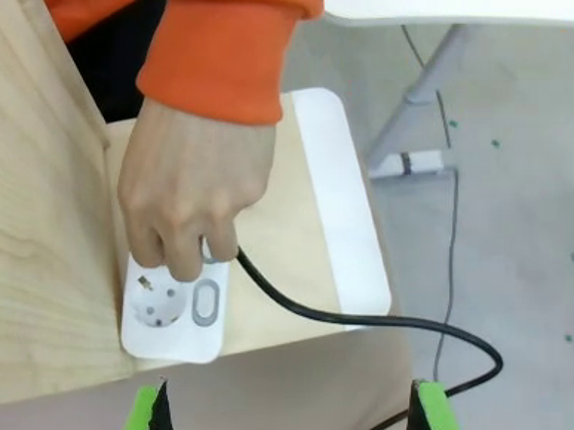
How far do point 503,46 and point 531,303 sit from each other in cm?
84.9

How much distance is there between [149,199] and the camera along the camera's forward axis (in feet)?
0.912

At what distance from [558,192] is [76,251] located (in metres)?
1.568

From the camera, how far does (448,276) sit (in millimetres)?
1407

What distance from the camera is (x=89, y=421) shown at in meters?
0.405

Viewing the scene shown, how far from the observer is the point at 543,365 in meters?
1.361

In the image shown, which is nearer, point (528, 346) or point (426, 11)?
point (426, 11)

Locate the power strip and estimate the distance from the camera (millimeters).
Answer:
[175,312], 347 millimeters

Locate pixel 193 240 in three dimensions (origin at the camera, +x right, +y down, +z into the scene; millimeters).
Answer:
(-50, 14, 288)

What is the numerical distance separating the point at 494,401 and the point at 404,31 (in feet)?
3.754

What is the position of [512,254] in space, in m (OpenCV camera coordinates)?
(0.643, 0.104, 1.444)

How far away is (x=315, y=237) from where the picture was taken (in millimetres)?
413

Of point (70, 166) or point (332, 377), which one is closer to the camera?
point (70, 166)

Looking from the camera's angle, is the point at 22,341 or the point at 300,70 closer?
the point at 22,341

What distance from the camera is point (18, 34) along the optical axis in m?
0.223

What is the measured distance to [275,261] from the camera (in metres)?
0.405

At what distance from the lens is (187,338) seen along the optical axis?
34.5cm

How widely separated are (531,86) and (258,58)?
1.620 metres
